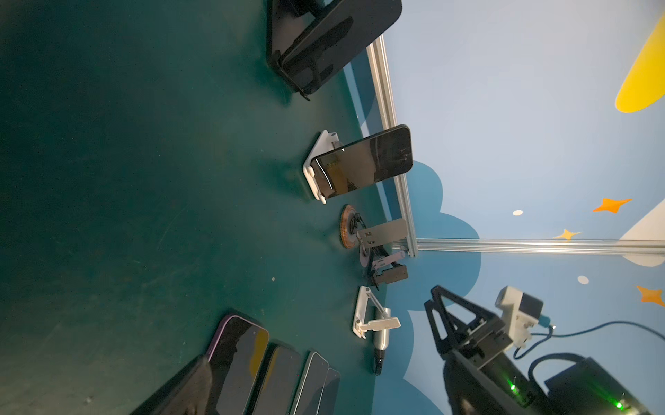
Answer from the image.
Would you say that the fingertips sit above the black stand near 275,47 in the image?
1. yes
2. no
2
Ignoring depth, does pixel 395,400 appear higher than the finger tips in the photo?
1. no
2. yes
1
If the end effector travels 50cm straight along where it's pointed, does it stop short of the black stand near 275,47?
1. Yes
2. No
2
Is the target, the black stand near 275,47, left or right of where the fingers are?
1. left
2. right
1
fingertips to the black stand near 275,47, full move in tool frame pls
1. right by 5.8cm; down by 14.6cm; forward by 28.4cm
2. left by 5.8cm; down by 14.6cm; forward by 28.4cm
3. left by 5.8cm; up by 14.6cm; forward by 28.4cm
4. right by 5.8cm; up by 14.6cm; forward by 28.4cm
3
